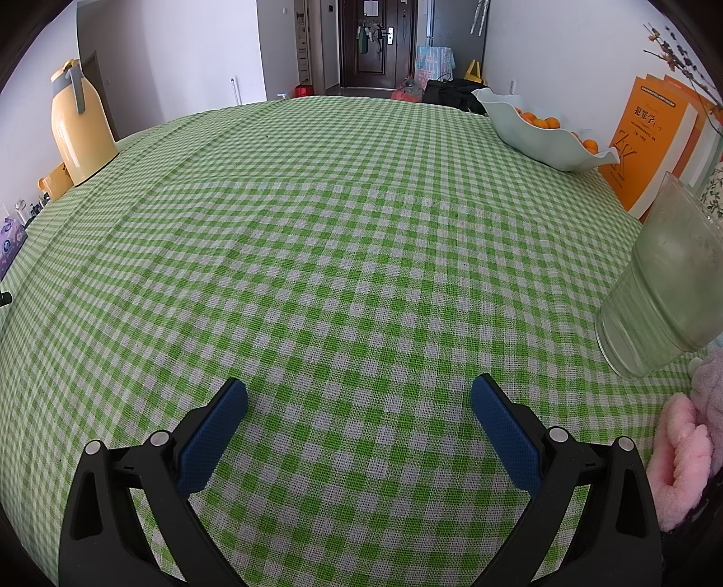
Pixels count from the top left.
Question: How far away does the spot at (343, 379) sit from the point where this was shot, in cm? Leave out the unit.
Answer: 11.2

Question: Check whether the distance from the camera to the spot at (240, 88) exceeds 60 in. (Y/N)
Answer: Y

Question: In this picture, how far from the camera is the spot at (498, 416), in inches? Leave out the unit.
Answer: 3.1

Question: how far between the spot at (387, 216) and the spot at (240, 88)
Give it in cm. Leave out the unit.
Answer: 277.2

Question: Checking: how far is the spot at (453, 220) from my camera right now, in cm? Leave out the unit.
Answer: 17.5

